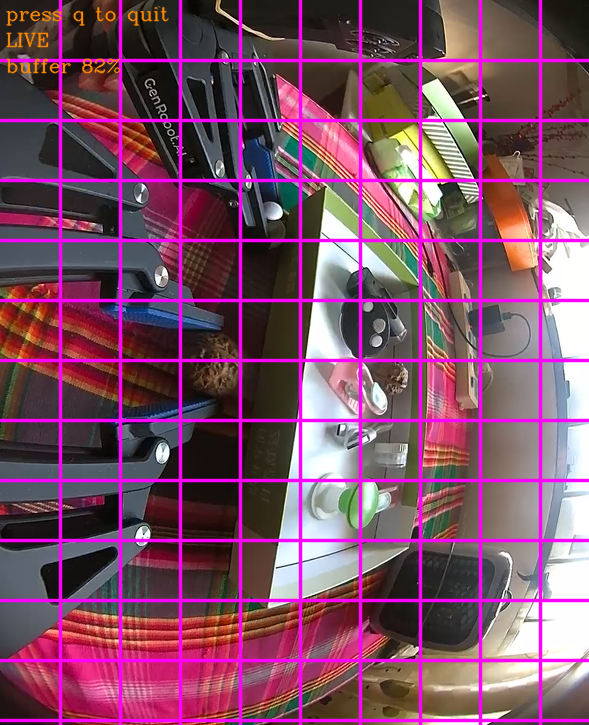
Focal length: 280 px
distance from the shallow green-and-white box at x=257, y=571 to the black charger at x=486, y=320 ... 504 mm.
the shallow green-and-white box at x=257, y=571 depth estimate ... 102 mm.
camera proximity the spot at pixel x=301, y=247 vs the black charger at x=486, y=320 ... The spot at pixel x=301, y=247.
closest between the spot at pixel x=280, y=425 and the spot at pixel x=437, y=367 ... The spot at pixel x=280, y=425.
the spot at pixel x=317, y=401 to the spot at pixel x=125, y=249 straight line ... 142 mm.
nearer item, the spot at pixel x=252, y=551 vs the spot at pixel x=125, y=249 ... The spot at pixel x=125, y=249.
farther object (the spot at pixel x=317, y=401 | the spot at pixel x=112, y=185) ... The spot at pixel x=317, y=401.
